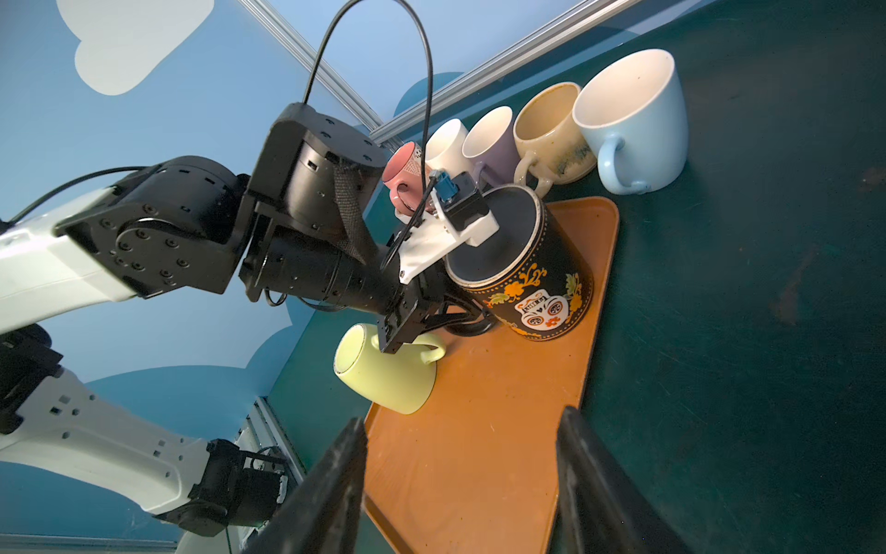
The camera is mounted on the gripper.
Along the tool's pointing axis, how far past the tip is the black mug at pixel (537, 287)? Looks like 6.1 inches.
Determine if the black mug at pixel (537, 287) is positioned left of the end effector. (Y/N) N
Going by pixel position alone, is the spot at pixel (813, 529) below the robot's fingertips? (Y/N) Y.
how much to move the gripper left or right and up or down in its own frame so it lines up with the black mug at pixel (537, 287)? It's 2.9 inches to the right and 1.7 inches down.
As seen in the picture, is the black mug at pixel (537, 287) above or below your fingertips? In the picture, the black mug at pixel (537, 287) is above the fingertips.
